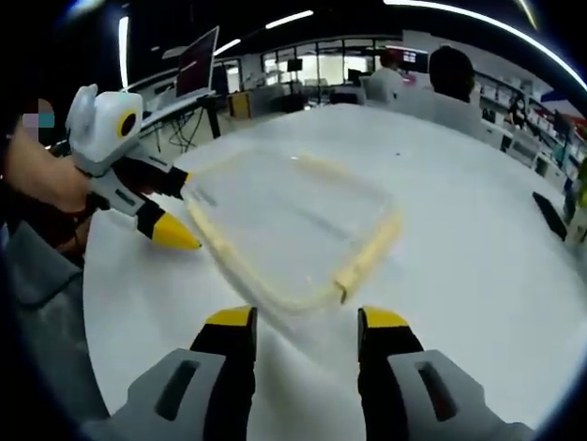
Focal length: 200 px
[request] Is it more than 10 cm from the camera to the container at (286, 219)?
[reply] yes
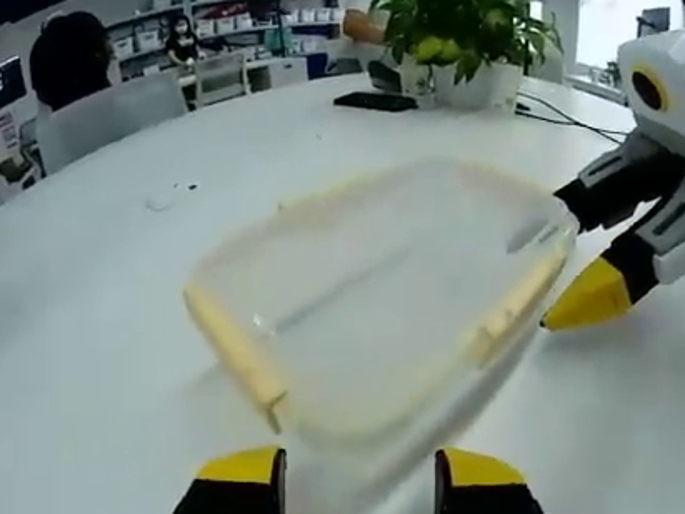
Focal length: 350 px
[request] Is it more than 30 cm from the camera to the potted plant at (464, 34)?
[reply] yes
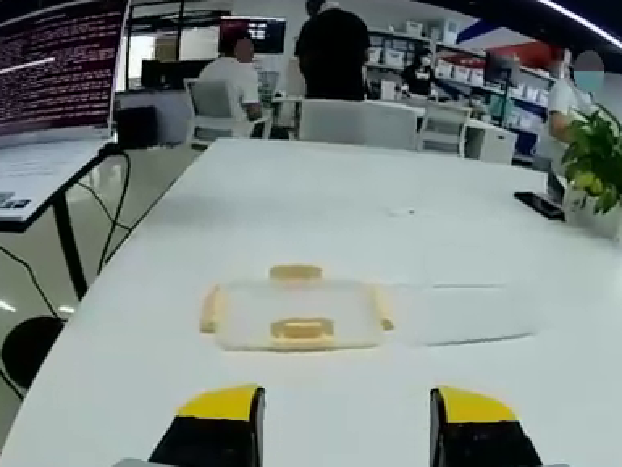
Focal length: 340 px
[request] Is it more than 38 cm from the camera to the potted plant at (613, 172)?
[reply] yes
